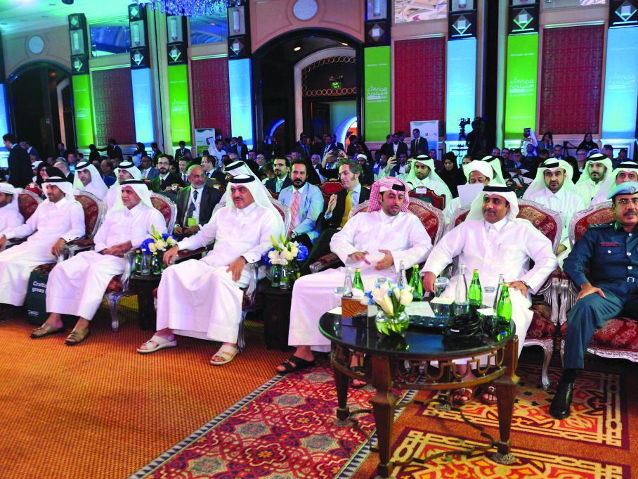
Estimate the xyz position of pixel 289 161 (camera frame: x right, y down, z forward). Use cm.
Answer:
(-42, -114, 846)

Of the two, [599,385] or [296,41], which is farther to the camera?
[296,41]

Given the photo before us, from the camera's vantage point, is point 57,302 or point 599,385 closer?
point 599,385

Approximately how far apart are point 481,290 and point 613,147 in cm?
1021

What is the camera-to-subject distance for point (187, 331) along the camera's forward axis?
4.16m

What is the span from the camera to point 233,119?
48.5 ft

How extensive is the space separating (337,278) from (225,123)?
38.7 ft

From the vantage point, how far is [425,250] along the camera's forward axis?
12.9ft

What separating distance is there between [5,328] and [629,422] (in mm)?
4478

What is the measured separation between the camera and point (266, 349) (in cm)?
415

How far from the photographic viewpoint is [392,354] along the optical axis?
7.55ft

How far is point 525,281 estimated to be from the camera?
11.1ft

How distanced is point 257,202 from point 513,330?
8.13 ft

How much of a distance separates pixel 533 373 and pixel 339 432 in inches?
56.1

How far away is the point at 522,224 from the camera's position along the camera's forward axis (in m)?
3.66

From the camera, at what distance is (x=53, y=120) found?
60.4ft

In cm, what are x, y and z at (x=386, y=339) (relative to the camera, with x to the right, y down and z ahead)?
(29, 42, 247)

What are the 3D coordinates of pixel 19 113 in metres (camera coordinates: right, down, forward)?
(-9.34, -3.92, 18.14)

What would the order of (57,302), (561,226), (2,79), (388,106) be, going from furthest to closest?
(2,79) > (388,106) > (57,302) > (561,226)

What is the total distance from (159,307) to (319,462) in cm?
199

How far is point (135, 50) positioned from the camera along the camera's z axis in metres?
15.3

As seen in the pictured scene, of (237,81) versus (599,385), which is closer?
(599,385)

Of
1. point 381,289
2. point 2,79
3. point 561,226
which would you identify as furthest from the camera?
point 2,79
